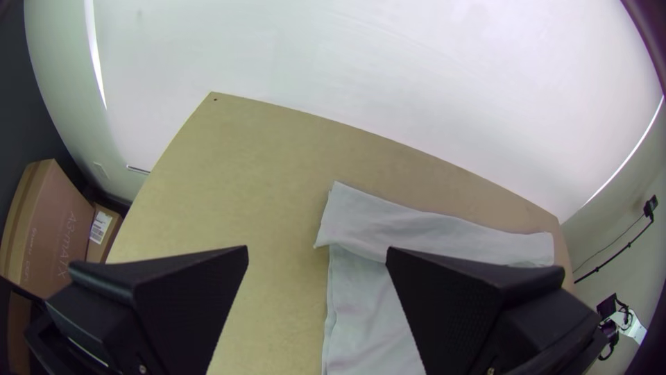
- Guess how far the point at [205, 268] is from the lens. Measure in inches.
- It's roughly 2.7 in from the lens.
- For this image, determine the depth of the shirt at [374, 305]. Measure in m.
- Depth: 0.281 m.
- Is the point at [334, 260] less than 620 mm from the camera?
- yes
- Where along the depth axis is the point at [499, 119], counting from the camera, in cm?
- 40.0 cm or so.
